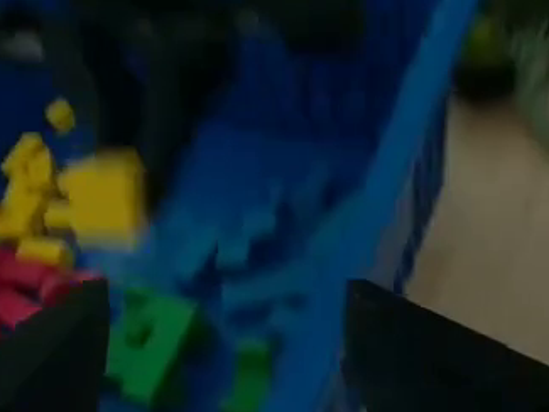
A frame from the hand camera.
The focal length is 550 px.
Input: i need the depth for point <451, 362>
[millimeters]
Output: 78 mm.
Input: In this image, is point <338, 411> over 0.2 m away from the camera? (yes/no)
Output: Yes.
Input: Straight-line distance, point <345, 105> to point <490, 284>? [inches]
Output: 8.4 in.
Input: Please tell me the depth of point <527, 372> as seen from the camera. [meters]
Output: 0.076 m.
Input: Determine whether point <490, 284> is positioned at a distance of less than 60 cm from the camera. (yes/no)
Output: Yes.
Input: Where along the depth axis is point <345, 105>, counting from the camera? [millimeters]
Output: 562 mm.
